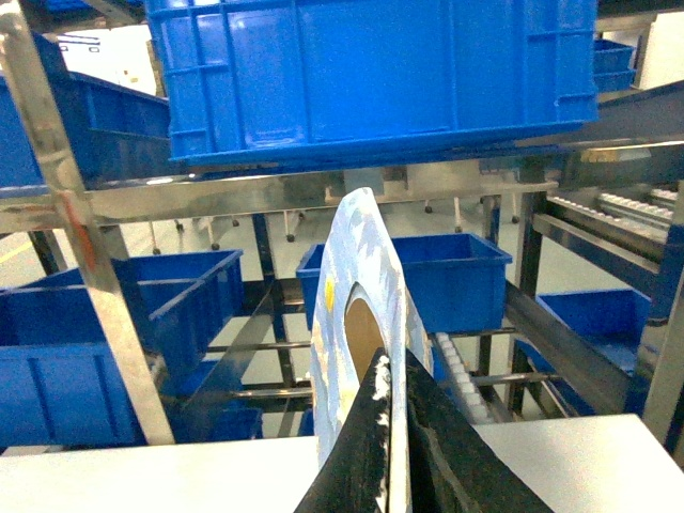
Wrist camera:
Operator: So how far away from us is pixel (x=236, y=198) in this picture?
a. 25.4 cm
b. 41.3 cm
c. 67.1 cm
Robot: b
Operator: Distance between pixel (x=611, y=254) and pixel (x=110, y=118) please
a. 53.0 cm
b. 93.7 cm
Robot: b
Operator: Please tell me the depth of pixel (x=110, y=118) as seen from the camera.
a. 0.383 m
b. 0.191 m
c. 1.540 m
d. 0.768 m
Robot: d
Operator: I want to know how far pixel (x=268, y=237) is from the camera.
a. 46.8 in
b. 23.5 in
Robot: a
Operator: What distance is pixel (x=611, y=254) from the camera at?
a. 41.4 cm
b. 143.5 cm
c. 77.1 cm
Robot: c
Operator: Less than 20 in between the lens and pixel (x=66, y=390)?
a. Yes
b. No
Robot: b
